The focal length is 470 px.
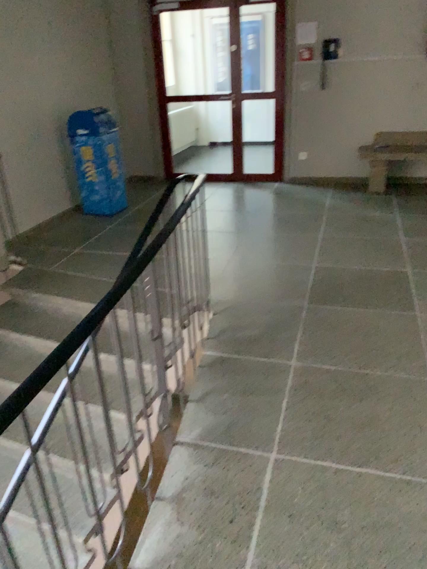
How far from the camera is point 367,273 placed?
3523mm

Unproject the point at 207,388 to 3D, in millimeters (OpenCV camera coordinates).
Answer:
(-29, 568, 2424)

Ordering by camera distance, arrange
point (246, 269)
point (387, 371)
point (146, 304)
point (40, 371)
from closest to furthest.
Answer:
point (40, 371), point (387, 371), point (146, 304), point (246, 269)

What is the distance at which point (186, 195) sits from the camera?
2850mm

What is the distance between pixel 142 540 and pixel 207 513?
0.25 m

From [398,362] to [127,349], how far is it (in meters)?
1.57

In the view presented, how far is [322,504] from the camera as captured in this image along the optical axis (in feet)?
5.76

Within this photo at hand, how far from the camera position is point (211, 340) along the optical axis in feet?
9.35

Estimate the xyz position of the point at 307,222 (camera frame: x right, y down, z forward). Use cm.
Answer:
(94, -56, 469)

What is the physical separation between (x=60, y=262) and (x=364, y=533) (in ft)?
10.5

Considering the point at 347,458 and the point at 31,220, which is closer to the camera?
the point at 347,458

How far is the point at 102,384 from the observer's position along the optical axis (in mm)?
2900

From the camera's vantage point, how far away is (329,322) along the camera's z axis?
293cm

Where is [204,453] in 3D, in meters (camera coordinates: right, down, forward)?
(-0.03, 0.75, 2.01)

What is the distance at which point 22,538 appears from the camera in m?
2.63

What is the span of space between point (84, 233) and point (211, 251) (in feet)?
4.57

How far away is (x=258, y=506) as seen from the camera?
1.76 m

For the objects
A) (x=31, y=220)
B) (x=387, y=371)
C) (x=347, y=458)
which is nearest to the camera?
(x=347, y=458)

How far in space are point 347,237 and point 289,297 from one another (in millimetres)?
1282

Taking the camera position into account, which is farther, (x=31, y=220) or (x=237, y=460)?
(x=31, y=220)

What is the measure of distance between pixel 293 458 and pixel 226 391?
1.77 feet

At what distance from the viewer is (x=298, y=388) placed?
2377 millimetres
